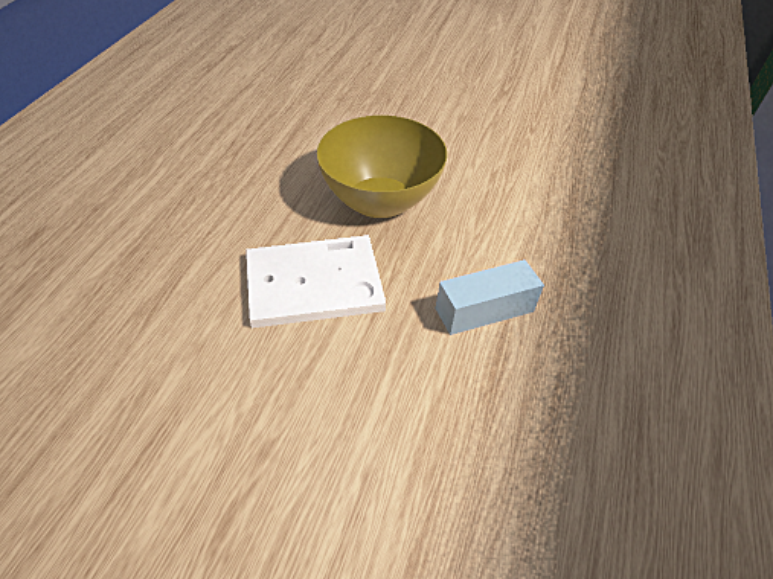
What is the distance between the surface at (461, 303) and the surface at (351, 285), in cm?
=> 10.2 centimeters.
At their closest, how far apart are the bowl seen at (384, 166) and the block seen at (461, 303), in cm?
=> 9.8 centimeters.
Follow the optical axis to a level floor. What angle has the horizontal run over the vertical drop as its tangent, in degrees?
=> 42°.
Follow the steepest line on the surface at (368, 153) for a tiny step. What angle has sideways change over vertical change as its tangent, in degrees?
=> 34°.
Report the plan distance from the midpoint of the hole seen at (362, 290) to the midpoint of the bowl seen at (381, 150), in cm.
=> 14.3 centimeters.
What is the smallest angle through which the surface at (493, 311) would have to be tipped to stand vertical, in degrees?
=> 0°.
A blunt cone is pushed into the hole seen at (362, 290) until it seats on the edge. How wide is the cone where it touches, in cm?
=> 2.2 centimeters.
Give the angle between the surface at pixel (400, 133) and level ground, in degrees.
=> 71°.
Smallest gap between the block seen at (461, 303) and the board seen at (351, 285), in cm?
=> 4.4 centimeters.
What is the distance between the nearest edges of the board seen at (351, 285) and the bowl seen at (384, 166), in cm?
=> 2.3 centimeters.
